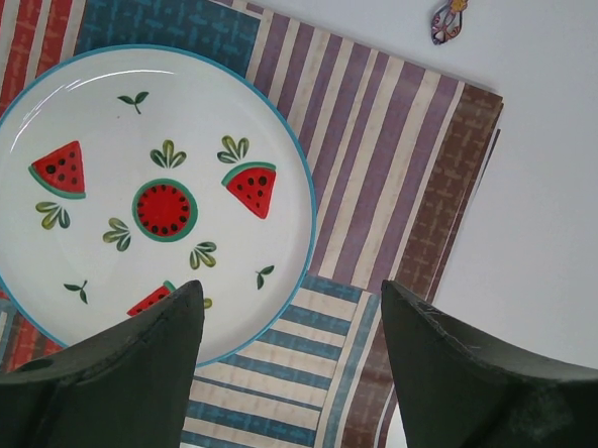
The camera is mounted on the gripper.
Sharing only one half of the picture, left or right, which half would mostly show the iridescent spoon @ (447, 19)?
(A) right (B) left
A
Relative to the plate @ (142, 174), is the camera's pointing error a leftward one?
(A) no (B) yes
A
